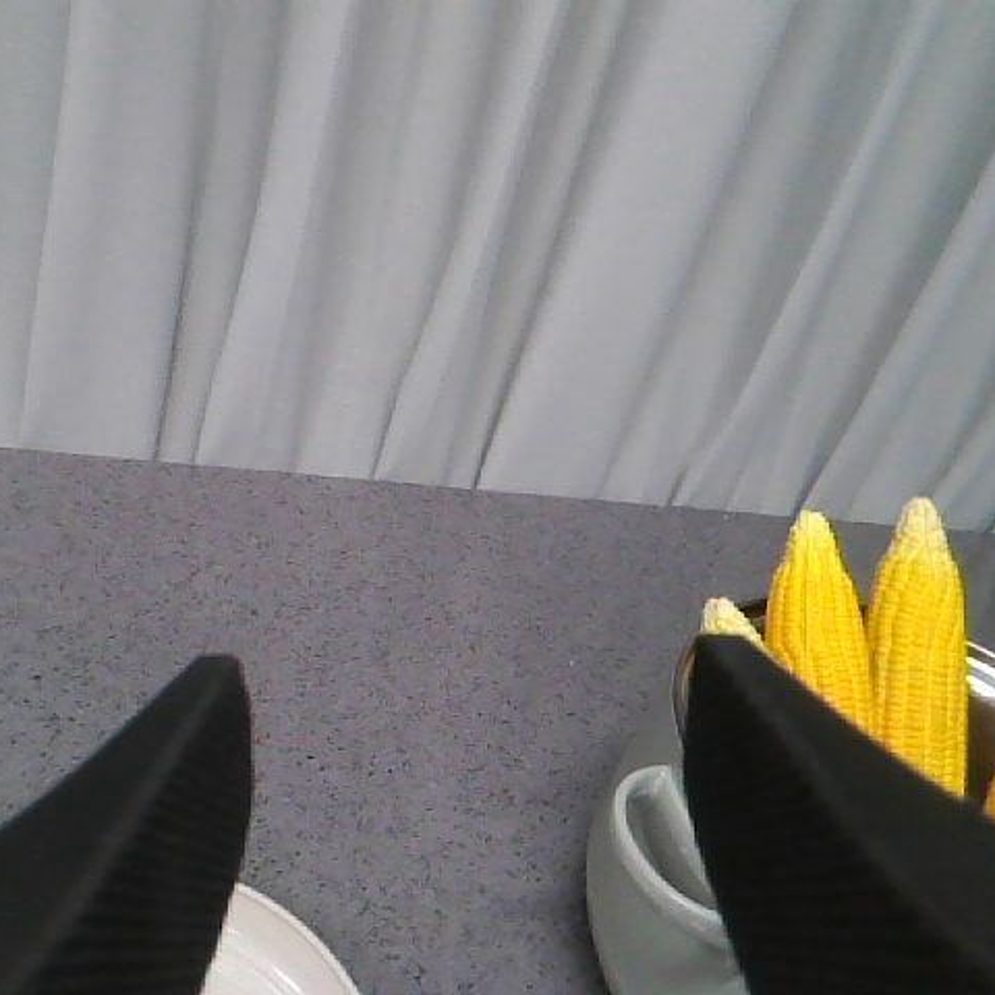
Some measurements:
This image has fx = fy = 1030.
Operator: In a left-right flipped copy of this image, is the corn to the right or left of the gripper?
Robot: left
Operator: Would the cream plate at pixel column 268, row 954 survive a crop that discards the left half of the image?
Robot: no
Operator: Starting from the middle of the photo, should the arm slide right or left to avoid the corn?
Robot: left
Operator: Which half of the picture (right or left) would you mask so that the cream plate at pixel column 268, row 954 disappears?
Robot: left
